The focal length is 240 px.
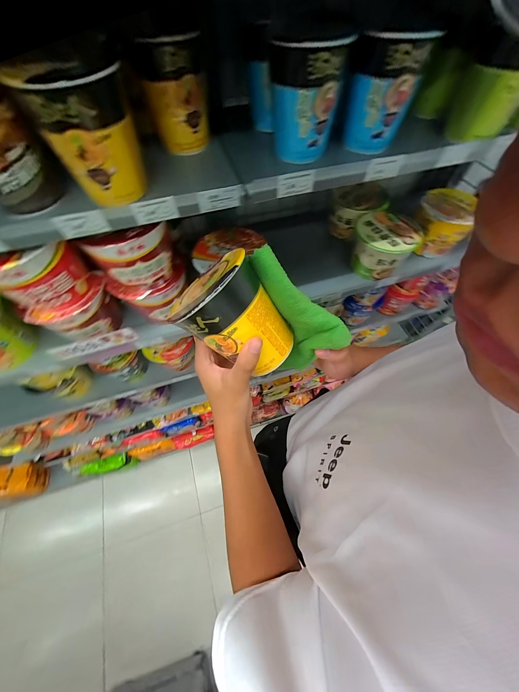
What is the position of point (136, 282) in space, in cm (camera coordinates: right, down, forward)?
(-20.8, -10.8, 41.0)

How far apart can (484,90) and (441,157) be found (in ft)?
0.255

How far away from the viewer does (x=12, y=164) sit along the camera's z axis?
0.877 feet

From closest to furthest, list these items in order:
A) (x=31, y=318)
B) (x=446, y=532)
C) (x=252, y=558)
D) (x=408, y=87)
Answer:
(x=446, y=532) < (x=252, y=558) < (x=408, y=87) < (x=31, y=318)

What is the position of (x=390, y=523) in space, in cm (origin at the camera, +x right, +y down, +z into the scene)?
(7.6, 10.3, 14.0)

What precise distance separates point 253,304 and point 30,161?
31.0 centimetres

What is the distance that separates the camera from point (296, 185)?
338 mm

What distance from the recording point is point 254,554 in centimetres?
28.0

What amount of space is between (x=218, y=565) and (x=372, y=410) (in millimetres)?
1387

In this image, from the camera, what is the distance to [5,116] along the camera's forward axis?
0.815ft

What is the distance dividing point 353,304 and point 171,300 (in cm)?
51.8

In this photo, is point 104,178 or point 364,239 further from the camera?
point 364,239

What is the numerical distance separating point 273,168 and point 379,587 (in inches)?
22.14

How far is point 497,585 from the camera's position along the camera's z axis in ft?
0.313

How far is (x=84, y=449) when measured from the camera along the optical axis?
1.000 metres

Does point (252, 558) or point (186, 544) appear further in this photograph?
point (186, 544)

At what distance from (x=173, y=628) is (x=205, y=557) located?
298 mm

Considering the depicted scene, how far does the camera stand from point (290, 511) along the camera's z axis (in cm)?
38.9

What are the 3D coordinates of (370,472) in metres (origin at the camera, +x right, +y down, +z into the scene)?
(0.079, 0.090, 0.173)

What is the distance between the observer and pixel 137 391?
28.58 inches

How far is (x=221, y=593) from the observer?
1.092 m

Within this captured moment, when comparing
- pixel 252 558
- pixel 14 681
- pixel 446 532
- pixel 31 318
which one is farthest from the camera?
pixel 14 681

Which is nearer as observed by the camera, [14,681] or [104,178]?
[104,178]
